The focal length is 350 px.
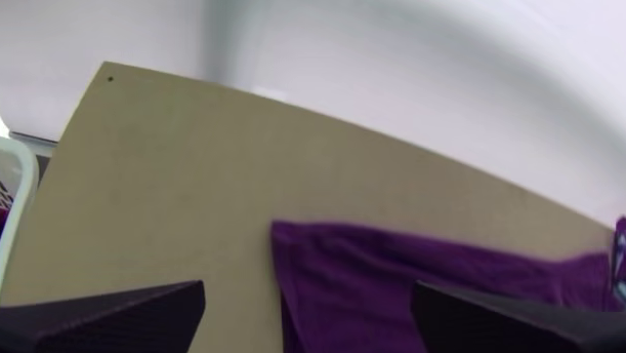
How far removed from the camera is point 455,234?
0.402m

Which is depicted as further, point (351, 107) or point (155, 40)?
point (351, 107)

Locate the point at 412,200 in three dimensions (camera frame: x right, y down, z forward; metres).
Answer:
(0.117, 0.027, 0.404)

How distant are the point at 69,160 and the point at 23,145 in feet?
0.249

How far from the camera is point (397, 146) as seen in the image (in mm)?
433

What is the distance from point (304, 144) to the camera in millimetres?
394

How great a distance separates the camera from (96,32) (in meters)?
0.403

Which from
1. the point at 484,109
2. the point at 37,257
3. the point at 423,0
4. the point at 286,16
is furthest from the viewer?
the point at 484,109

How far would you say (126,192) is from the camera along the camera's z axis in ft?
1.019

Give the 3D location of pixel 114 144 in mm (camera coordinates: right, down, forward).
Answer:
(-208, -37, 328)

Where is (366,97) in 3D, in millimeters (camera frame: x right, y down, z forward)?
(79, -116, 511)

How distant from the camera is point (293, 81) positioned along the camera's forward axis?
0.497m

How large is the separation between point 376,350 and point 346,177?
18.7 centimetres

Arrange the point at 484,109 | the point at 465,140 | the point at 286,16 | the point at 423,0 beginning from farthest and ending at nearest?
the point at 465,140 → the point at 484,109 → the point at 286,16 → the point at 423,0

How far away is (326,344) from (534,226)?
372 millimetres

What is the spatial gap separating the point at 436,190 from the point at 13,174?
0.534 metres

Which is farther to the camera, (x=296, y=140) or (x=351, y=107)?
(x=351, y=107)

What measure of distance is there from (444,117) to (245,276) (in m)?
0.385

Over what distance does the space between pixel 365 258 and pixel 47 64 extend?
0.569 m

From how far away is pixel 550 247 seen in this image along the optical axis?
0.450 meters

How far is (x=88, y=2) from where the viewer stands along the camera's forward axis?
35.5 cm

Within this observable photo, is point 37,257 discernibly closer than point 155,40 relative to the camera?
Yes

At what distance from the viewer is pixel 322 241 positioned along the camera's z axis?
1.125ft
